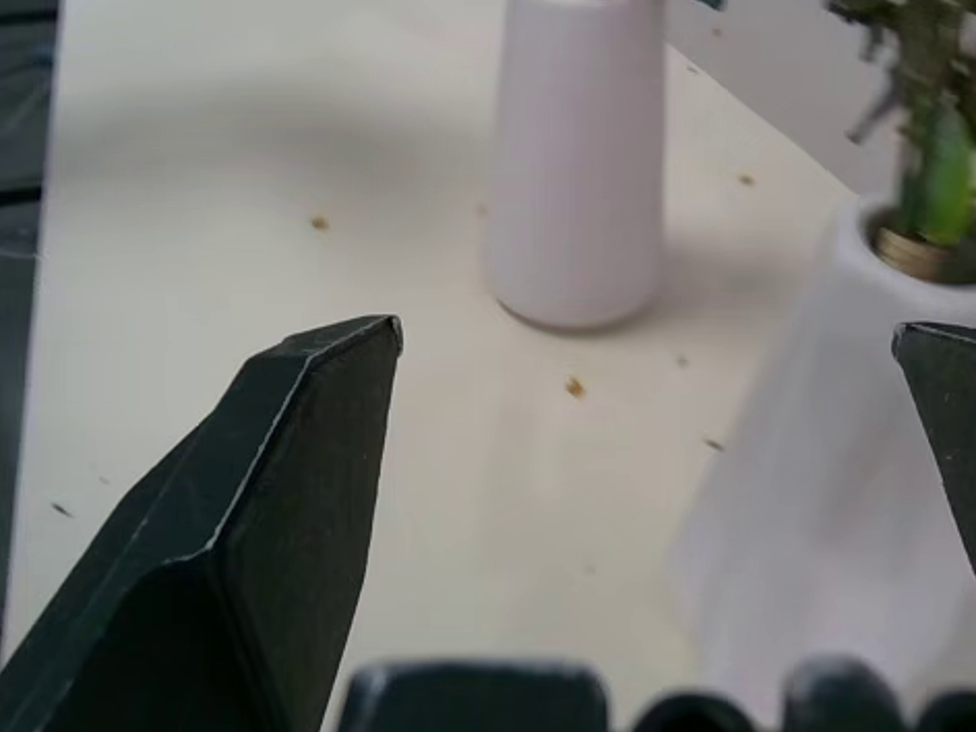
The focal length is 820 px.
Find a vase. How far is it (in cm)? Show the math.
Pixel: (575, 230)
Opposite edges: (496, 141), (662, 144)
Apparent span = sqrt((662 - 496)^2 + (144 - 141)^2) = 166 px
True span: about 6.5 cm
Depth = focal length * true span / apparent span = 820 * 6.5 / 166 = 32.1 cm
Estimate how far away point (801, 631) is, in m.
0.20
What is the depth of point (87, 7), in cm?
59.9
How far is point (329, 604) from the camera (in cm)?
7.5
